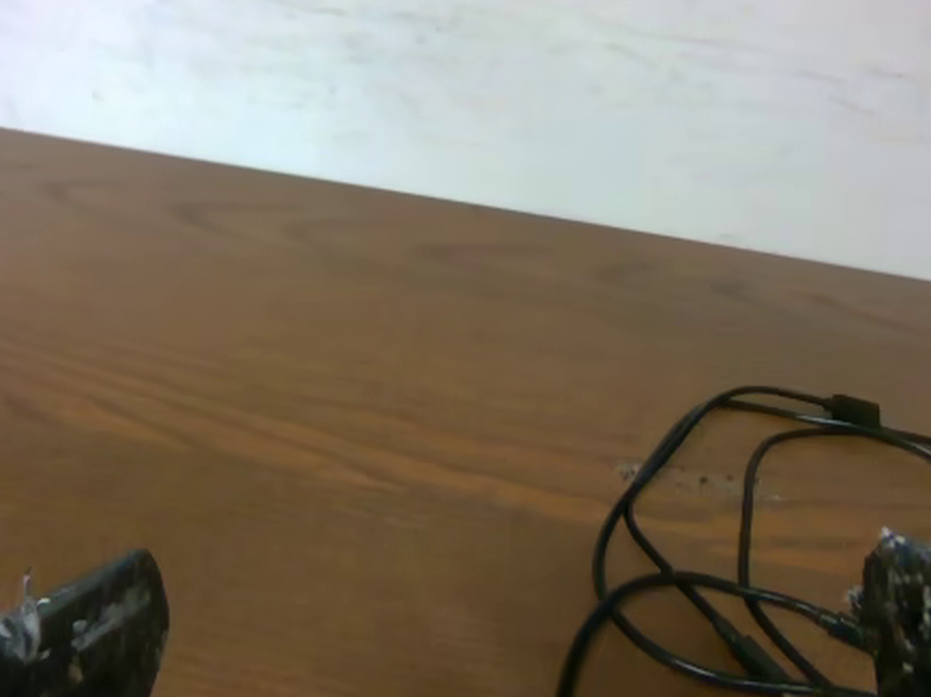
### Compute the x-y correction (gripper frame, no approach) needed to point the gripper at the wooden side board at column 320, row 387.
Left 9.7 cm and down 9.4 cm.

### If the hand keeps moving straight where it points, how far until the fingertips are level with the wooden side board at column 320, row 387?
26.2 cm.

